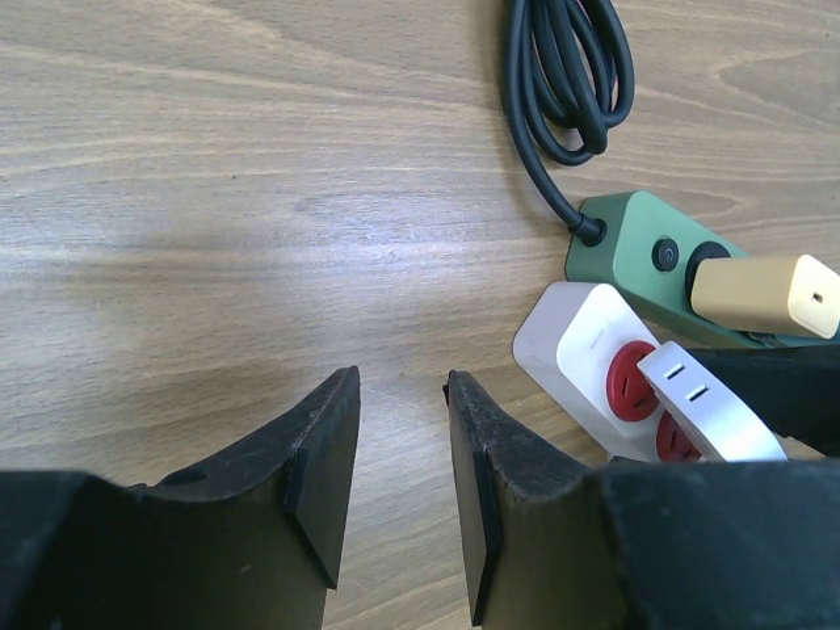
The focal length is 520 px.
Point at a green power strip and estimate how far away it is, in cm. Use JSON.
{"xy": [639, 219], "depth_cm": 22.4}
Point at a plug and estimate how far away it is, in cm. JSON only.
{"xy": [789, 294], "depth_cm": 19.7}
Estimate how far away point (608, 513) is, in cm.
3.5
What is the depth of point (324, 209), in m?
0.188
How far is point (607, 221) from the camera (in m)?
0.227
